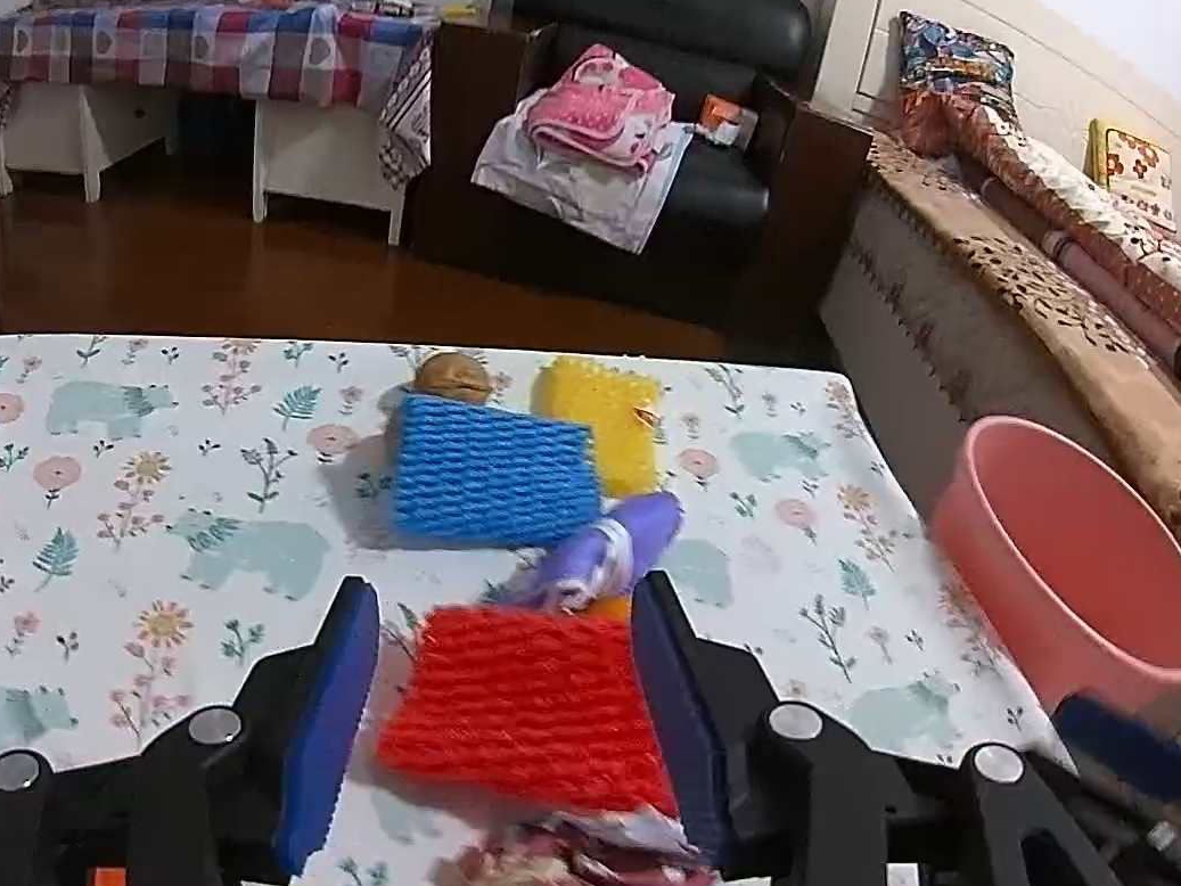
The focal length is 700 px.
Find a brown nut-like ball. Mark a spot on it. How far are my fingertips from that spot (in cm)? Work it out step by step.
Where the fingertips would meet: pixel (508, 600), depth ~ 13.1 cm
Brown nut-like ball: pixel (456, 377), depth ~ 32.6 cm
Ahead = object depth - fingertip depth = 32.6 - 13.1 = 19.5 cm
Right of the fingertips ~ -2.5 cm
Down from the fingertips ~ -5.3 cm
Total distance = sqrt(ahead**2 + right**2 + down**2) = sqrt(19.5**2 + (-2.5)**2 + (-5.3)**2) = 20.4 cm
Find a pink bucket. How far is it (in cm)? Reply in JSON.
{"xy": [1075, 572], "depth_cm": 38.9}
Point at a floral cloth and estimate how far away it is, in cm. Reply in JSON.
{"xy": [63, 608], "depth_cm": 21.6}
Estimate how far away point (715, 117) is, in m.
1.512
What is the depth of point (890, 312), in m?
1.139
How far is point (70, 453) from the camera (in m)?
0.275
